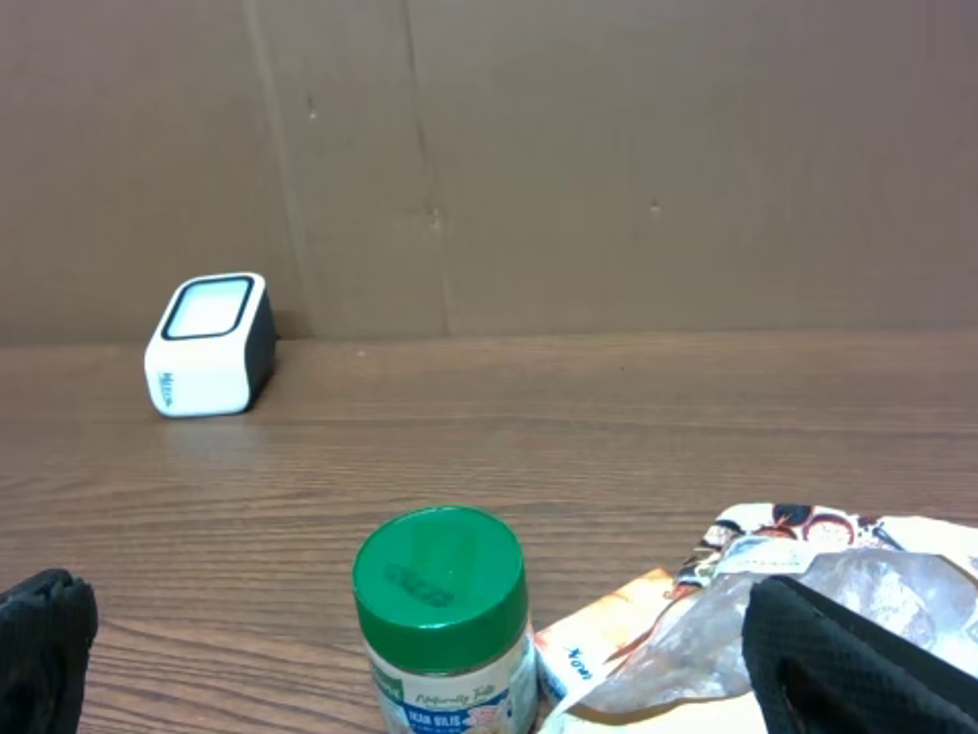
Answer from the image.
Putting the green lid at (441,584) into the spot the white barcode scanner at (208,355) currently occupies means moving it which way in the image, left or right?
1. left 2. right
1.
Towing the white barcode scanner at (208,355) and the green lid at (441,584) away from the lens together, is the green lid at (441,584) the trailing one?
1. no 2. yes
2.
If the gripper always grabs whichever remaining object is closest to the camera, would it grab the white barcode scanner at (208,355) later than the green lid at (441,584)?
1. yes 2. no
1.
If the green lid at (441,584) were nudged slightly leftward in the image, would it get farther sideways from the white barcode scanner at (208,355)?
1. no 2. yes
1.
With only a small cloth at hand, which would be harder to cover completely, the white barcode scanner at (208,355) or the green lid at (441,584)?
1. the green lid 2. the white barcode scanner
2.
